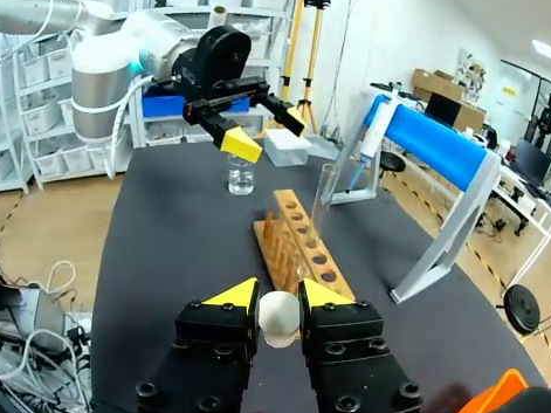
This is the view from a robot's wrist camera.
What's the z-distance of the surface at <355, 77> from the camera? I need it in m. Roughly is fine. Answer in JSON.
Answer: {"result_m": 2.5}
Camera-to-surface at <68, 187> range? I need it in m. Roughly is fine. Answer in JSON.
Answer: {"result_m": 1.7}
am i right that the surface at <139, 98> is further from camera than the surface at <475, 76>
Answer in JSON.
Answer: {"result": false}
what depth is the surface at <221, 77> at
I need it in m. Roughly is fine. Answer in JSON.
Answer: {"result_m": 0.3}
Is the surface at <269, 359> nearer the camera than the surface at <403, 186>, or is it the reverse? Answer in JSON.
Answer: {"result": "surface at <269, 359>"}
need distance the surface at <403, 186> to the surface at <355, 77>
I need it in m. Roughly is fine. Answer in JSON.
Answer: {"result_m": 1.4}
